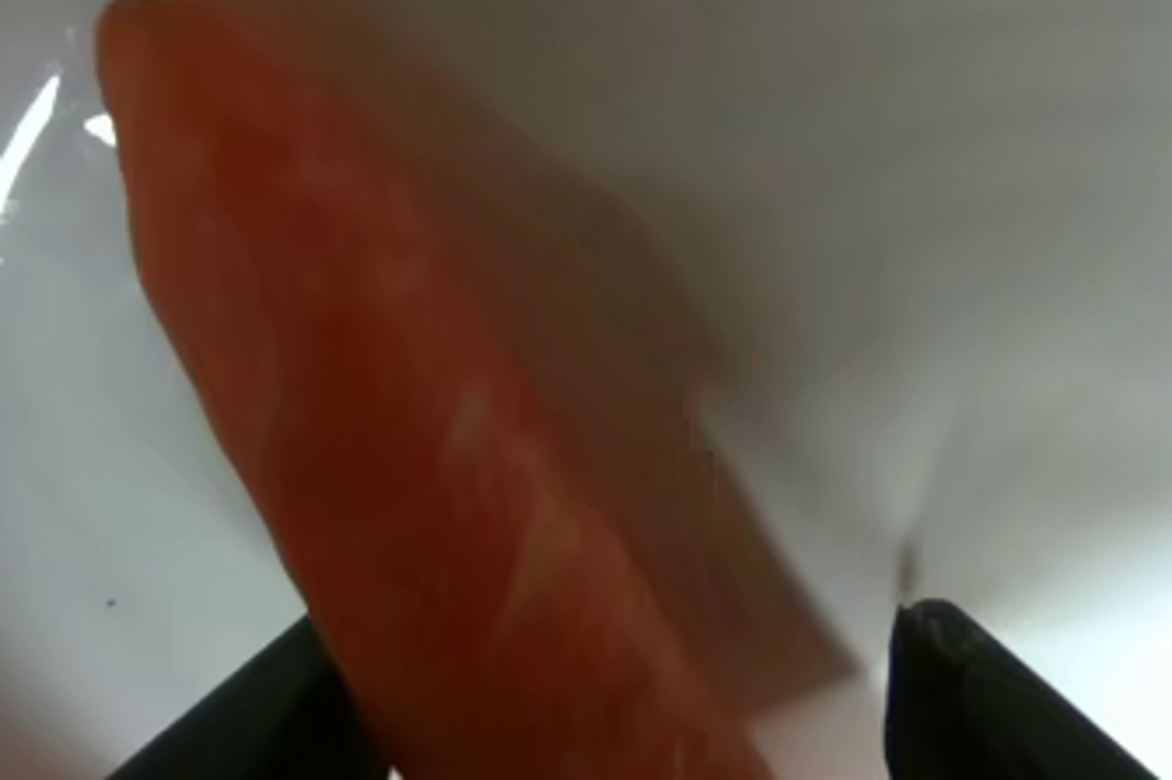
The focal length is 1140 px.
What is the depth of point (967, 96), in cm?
8.0
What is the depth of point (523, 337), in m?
0.084
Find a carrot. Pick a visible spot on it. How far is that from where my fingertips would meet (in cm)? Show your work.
Where the fingertips would meet: pixel (636, 646), depth ≈ 9.5 cm
Carrot: pixel (561, 736), depth ≈ 7.4 cm
Ahead = object depth - fingertip depth = 7.4 - 9.5 = -2.1 cm
Right of the fingertips ≈ -0.5 cm
Down from the fingertips ≈ -0.1 cm
Distance = sqrt(ahead^2 + right^2 + down^2) = sqrt((-2.1)^2 + (-0.5)^2 + (-0.1)^2) = 2.2 cm
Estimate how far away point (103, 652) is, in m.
0.093
